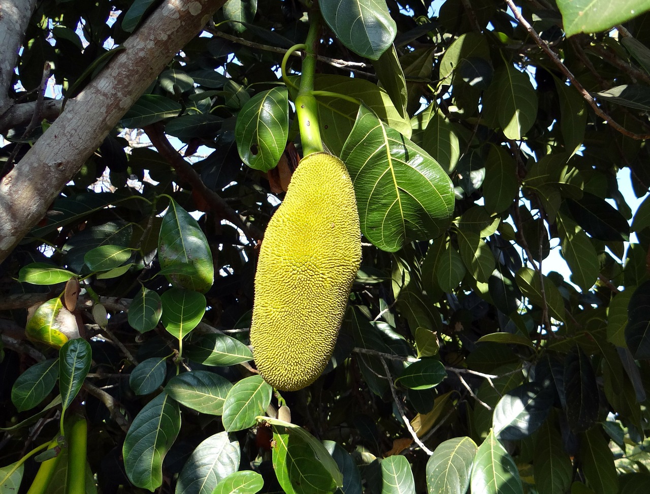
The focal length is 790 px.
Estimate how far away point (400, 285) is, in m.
1.632
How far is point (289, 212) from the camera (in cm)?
98.6
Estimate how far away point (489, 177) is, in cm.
148.8
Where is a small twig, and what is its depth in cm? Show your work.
Position in the image: (401, 410)
Edges: (380, 357), (429, 456)
Size in pixels = sqrt((429 - 380)^2 + (456 - 357)^2) = 110 px
Actual size ≈ 17.9 cm
Depth = focal length * actual size / size in pixels = 790 * 17.9 / 110 = 128.6 cm
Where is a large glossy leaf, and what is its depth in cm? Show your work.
Position in the image: (395, 185)
Edges: (359, 109), (425, 238)
Size in pixels = sqrt((425 - 359)^2 + (238 - 109)^2) = 145 px
Actual size ≈ 19.4 cm
Depth = focal length * actual size / size in pixels = 790 * 19.4 / 145 = 105.7 cm
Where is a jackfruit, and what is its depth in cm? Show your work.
Position in the image: (304, 273)
Edges: (283, 389), (330, 154)
Size in pixels = sqrt((330 - 283)^2 + (389 - 154)^2) = 240 px
Actual size ≈ 29.6 cm
Depth = focal length * actual size / size in pixels = 790 * 29.6 / 240 = 97.4 cm
